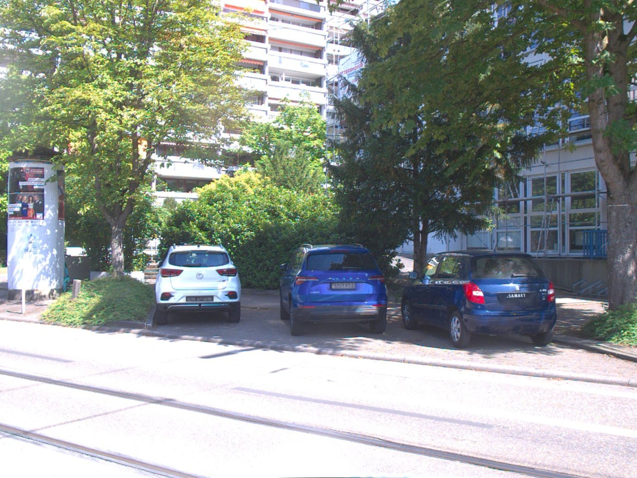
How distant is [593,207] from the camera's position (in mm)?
22378

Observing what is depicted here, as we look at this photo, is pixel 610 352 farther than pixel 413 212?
No

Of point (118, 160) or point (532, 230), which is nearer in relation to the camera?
point (118, 160)

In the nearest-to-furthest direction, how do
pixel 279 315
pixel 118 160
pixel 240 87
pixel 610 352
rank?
pixel 610 352 → pixel 279 315 → pixel 240 87 → pixel 118 160

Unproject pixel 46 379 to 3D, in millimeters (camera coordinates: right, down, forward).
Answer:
(-3180, 1559, 7580)

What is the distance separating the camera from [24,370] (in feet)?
26.9

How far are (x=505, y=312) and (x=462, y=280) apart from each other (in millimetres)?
861

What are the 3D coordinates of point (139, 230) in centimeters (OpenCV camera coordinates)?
(-685, -33, 2470)

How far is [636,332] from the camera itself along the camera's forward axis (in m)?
10.0

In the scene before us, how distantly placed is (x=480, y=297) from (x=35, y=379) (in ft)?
20.2

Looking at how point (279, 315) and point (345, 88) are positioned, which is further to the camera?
point (345, 88)

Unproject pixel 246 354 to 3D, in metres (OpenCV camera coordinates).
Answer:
(-1.10, 1.66, 9.76)

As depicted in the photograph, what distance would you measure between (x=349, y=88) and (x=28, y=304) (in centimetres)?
1018

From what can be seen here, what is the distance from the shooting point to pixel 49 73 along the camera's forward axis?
754 inches

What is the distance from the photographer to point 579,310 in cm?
1542

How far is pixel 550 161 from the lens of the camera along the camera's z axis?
23.5 m

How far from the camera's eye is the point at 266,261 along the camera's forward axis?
66.5 ft

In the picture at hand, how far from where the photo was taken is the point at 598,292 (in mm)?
19444

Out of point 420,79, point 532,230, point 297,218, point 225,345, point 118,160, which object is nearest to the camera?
point 225,345

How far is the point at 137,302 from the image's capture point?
570 inches

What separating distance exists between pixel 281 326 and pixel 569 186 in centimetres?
1433

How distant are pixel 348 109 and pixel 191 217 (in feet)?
24.9

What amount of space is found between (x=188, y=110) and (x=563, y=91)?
9138 millimetres
